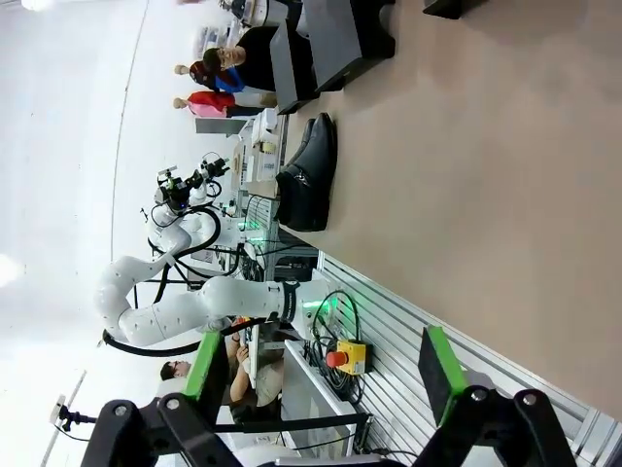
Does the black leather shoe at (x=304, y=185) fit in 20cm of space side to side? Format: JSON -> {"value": true}
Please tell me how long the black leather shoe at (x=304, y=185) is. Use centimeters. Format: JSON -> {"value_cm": 24}
